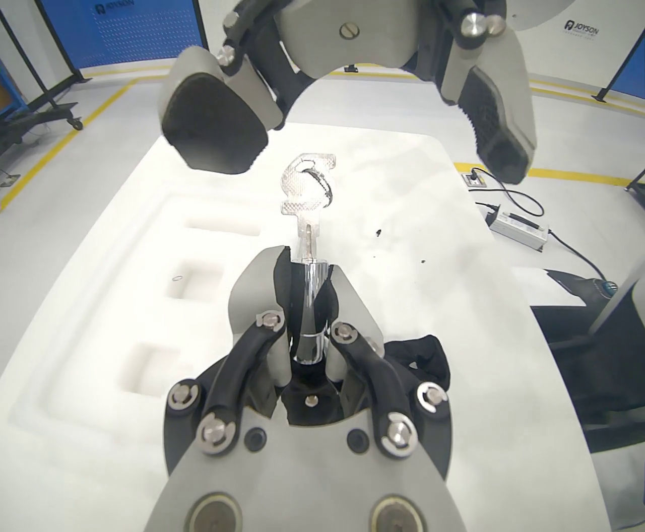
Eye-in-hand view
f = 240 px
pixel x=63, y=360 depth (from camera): 0.221 meters
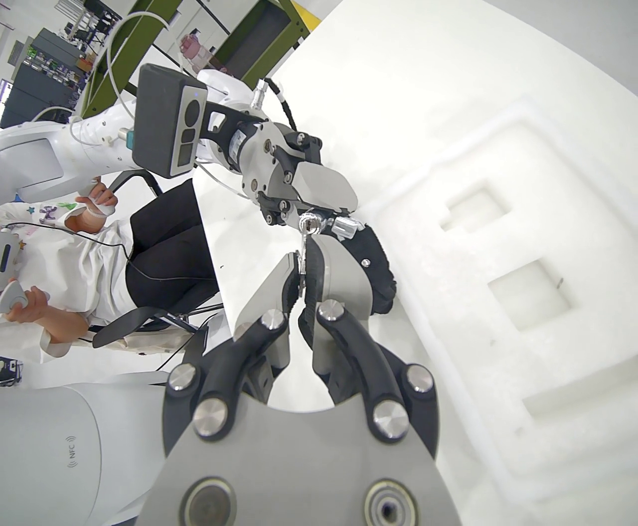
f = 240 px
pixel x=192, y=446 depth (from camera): 0.053 meters
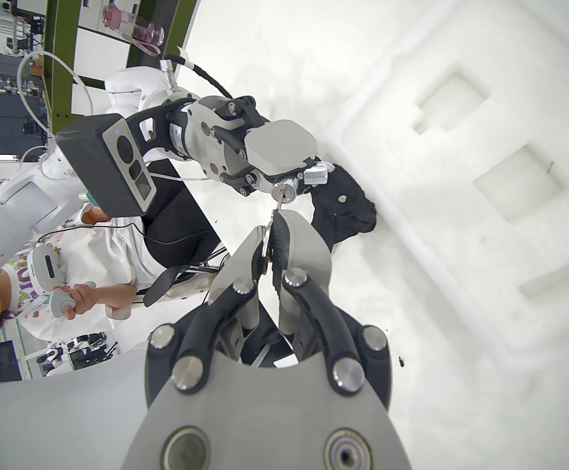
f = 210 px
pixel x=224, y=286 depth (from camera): 0.090 meters
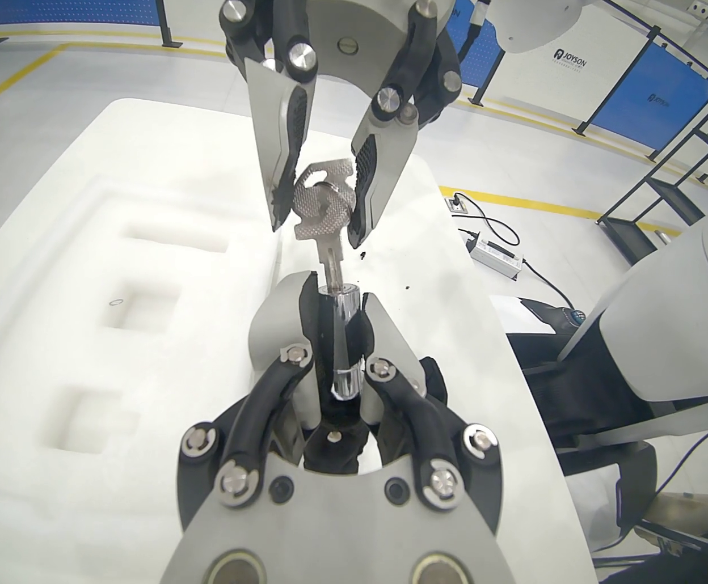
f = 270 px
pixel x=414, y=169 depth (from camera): 0.549 meters
